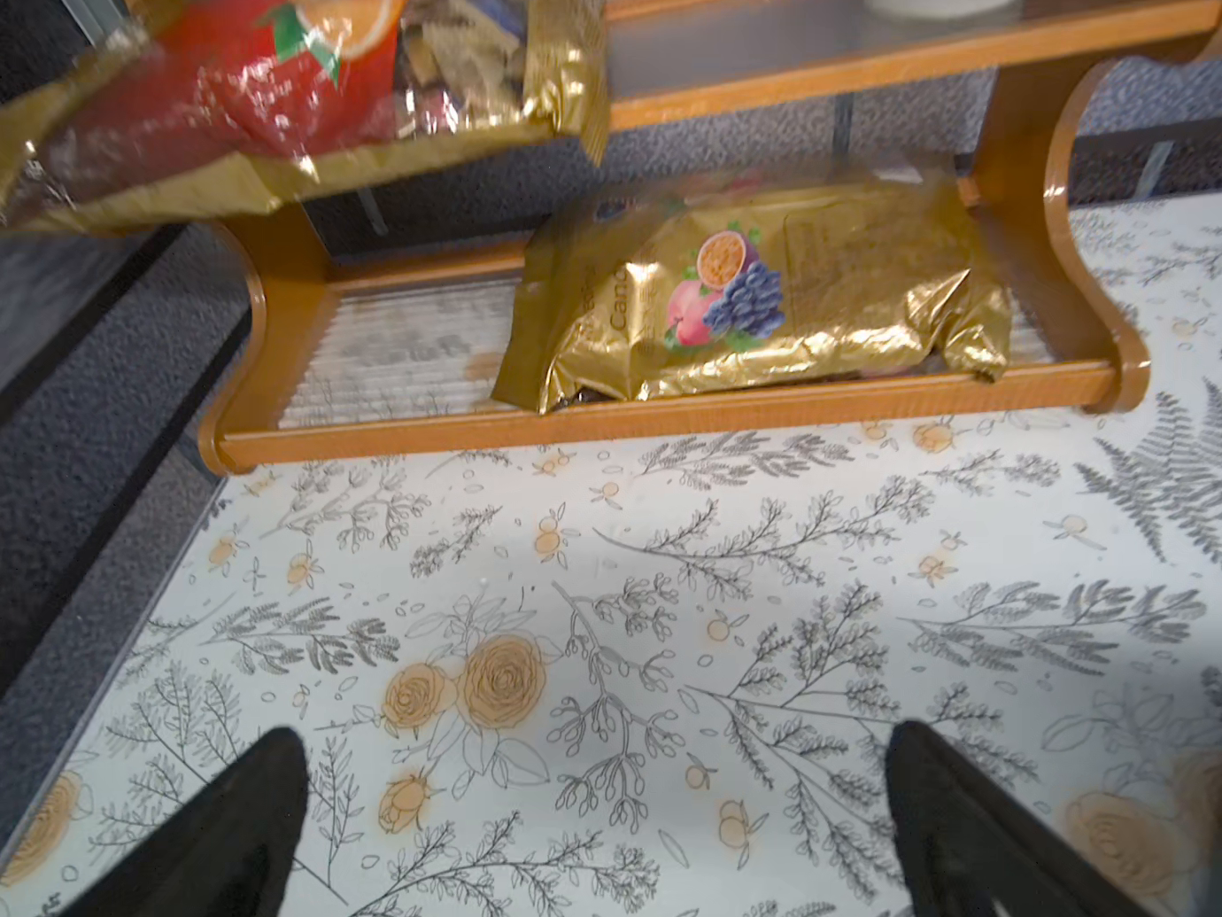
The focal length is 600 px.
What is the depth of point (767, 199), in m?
0.338
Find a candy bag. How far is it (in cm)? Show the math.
Position in the image: (794, 273)
Endpoints: (516, 299), (992, 264)
Size in the image = √((992 - 516)² + (299 - 264)²) = 477 px
Physical size ≈ 25.6 cm
Depth = focal length · physical size / size in the image = 600 · 25.6 / 477 = 32.2 cm
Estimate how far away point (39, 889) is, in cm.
24.4
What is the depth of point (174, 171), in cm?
22.9
